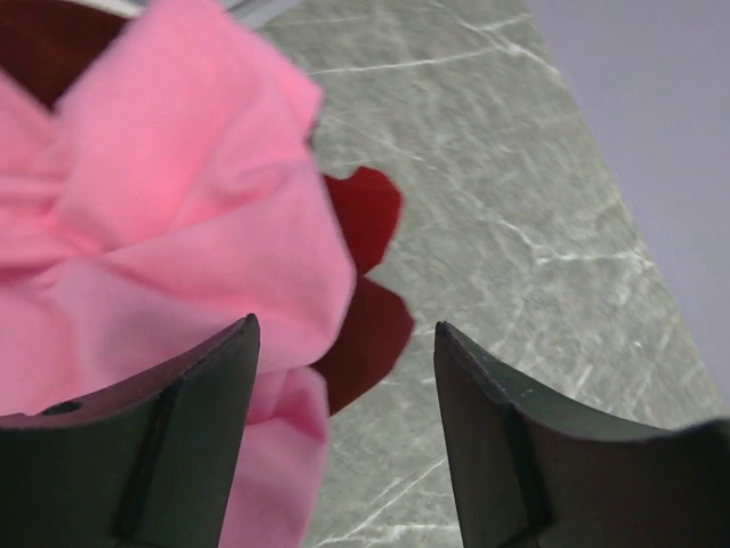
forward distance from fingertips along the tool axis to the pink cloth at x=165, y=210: 51 millimetres.
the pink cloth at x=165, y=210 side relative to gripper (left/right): Left.
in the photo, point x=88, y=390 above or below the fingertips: Below.
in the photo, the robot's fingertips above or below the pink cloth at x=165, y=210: Below.
